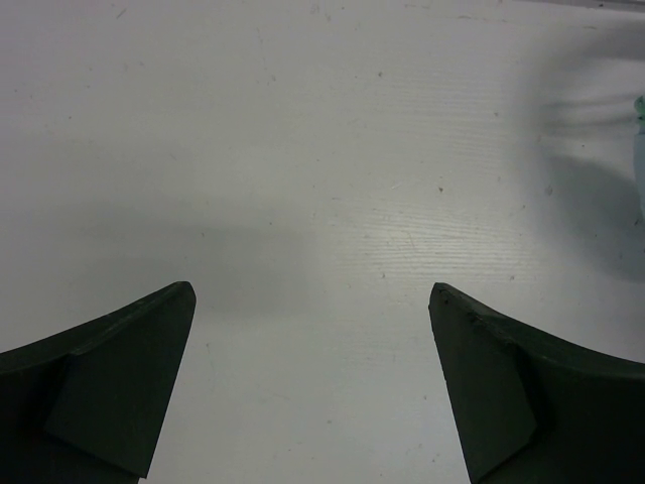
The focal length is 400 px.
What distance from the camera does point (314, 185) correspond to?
330 mm

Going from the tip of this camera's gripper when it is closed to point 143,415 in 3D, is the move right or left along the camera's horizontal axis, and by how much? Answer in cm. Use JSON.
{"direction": "left", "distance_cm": 4.5}

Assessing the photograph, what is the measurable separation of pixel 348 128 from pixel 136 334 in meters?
0.264

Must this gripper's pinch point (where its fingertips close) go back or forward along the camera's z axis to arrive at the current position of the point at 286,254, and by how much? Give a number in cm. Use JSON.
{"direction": "forward", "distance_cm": 18.2}

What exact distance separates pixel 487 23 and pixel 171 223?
0.315m

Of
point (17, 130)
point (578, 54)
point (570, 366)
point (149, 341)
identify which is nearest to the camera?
point (570, 366)

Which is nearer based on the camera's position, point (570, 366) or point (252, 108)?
point (570, 366)

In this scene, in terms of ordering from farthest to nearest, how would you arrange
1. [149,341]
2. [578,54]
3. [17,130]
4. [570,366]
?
[578,54], [17,130], [149,341], [570,366]

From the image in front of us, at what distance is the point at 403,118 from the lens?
0.331 metres

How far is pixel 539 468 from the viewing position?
0.250ft

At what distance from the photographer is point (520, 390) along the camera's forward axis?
0.080 metres

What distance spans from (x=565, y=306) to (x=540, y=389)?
1.081 ft

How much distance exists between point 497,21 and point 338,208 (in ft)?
0.687

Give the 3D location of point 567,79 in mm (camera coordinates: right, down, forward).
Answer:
(211, -146, 338)

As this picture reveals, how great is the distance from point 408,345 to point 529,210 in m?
0.159

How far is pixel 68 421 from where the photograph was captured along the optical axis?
0.079 m

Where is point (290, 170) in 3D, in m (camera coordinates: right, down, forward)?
(-0.029, -0.064, 0.328)

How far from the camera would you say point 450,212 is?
33.8cm

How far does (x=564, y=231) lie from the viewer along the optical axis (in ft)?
1.134

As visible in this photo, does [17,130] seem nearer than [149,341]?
No

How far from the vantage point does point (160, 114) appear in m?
0.318

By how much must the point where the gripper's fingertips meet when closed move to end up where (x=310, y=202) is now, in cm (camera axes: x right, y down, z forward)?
(-0.6, -5.4, 18.1)

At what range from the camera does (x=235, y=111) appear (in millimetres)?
322

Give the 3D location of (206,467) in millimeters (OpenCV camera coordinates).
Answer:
(-104, 191, 340)

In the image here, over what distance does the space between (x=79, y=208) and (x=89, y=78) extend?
105 millimetres

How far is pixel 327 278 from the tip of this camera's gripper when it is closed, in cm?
18.6

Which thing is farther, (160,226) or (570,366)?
(160,226)
